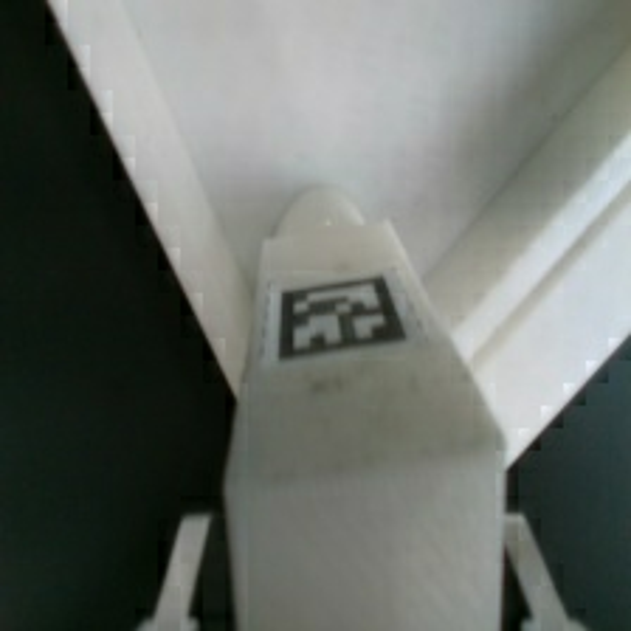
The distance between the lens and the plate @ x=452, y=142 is 13 cm.
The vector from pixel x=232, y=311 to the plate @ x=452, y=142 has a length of 7 cm.
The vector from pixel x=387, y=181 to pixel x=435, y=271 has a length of 2 cm.
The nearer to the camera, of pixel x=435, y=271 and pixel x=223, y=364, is pixel x=223, y=364.
